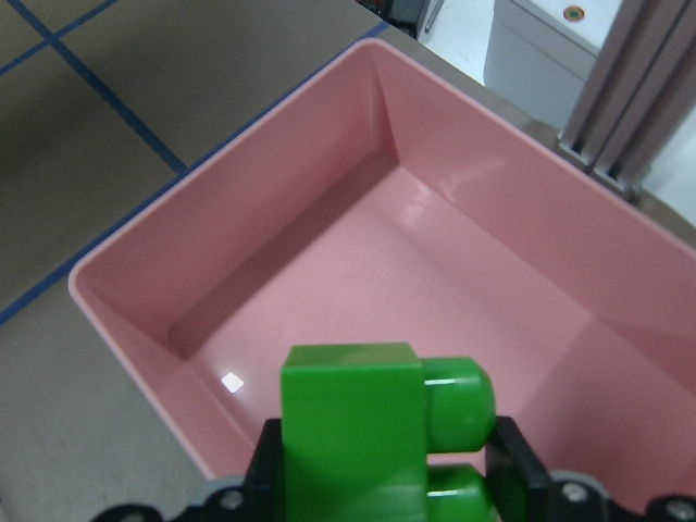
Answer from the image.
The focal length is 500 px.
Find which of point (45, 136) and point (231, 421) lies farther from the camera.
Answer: Point (45, 136).
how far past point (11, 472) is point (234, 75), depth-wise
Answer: About 13.5 centimetres.
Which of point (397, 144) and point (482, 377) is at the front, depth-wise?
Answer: Point (482, 377).
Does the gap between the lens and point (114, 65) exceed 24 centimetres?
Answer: Yes.
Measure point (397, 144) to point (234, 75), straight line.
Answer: About 18.5 centimetres.
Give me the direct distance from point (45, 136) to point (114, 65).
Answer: About 9.6 centimetres.
